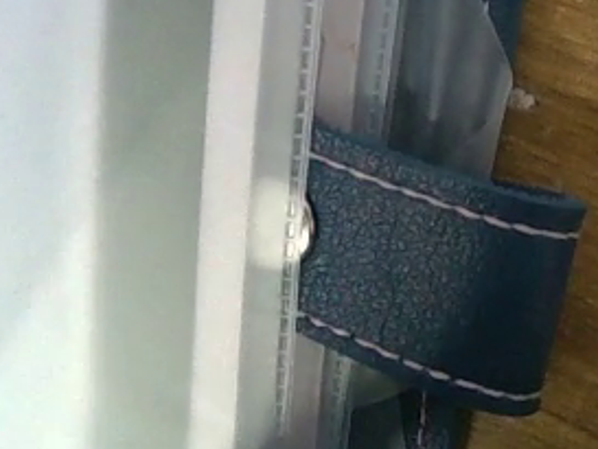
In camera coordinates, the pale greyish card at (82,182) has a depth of 9 centimeters.
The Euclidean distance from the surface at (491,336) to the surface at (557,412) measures 2 centimeters.
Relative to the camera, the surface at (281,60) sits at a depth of 8 centimeters.
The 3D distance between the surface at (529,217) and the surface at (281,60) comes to 3 centimeters.
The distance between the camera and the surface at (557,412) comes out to 9 centimeters.
